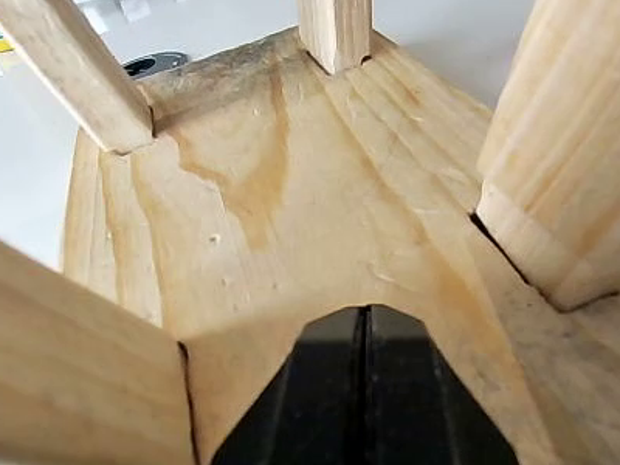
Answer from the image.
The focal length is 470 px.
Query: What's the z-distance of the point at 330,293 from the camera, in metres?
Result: I'd estimate 0.118 metres.
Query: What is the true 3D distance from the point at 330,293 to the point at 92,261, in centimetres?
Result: It's about 8.1 centimetres.
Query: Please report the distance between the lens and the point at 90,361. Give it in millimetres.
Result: Roughly 86 millimetres from the viewpoint.
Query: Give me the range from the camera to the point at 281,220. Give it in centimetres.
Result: 14.5 centimetres from the camera.
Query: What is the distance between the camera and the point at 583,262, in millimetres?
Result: Its depth is about 90 millimetres.
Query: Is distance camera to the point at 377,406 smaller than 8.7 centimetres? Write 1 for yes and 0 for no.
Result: 1
